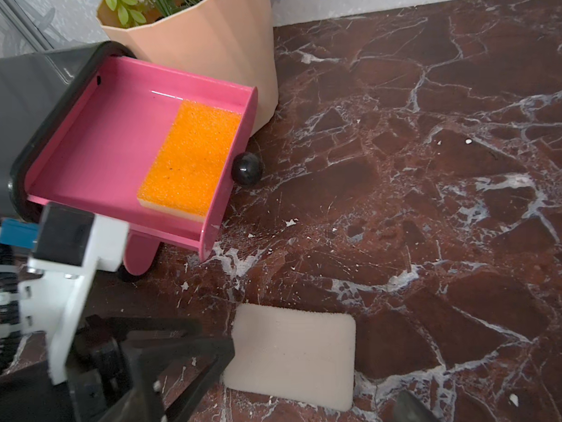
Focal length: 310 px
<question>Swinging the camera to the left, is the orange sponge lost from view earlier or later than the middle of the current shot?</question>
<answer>Later</answer>
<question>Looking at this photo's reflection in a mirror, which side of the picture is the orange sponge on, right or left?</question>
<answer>Right</answer>
